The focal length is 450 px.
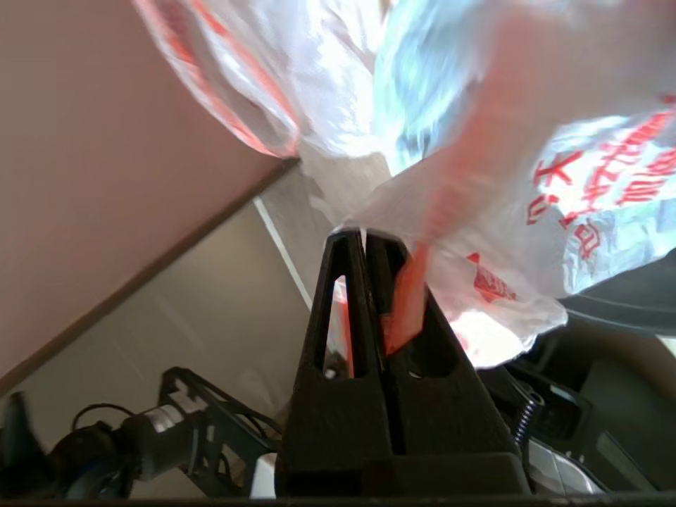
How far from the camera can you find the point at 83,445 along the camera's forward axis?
531mm

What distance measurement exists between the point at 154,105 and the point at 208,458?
1.580ft

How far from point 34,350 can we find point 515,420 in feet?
2.018

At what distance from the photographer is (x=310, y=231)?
3.351 feet

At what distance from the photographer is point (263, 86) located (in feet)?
1.911

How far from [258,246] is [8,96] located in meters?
0.682

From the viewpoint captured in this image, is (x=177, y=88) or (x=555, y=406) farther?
(x=177, y=88)

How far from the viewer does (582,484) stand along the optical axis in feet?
1.522

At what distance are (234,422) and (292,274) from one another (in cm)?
67.0

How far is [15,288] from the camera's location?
1.852 ft

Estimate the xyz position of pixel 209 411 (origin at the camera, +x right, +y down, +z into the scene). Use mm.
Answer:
(-173, 212, 599)

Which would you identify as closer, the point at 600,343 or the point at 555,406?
the point at 555,406

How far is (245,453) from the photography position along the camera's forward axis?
556mm

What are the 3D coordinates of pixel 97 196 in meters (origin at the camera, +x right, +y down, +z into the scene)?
(-0.326, -0.078, 0.601)

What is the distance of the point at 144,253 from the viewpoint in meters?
0.686

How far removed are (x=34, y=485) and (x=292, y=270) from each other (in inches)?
31.51

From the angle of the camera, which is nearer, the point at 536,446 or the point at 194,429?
the point at 536,446

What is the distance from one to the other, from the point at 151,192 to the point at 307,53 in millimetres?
300

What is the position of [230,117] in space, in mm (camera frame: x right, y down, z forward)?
(-154, -193, 641)

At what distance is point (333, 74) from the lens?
56.9cm

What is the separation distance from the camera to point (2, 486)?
1.444ft
